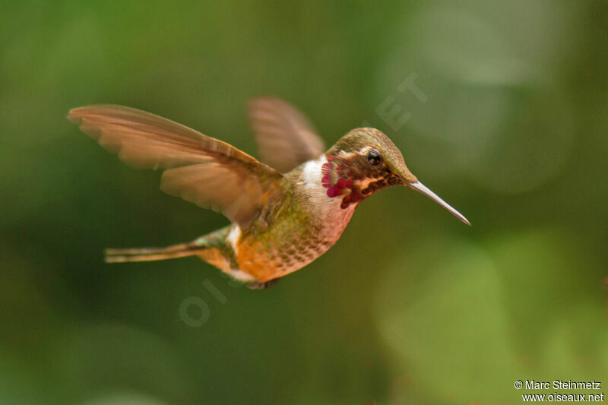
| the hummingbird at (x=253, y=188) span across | 0.038 m |
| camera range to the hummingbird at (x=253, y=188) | 0.188 m |
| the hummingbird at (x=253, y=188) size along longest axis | 0.087 m |
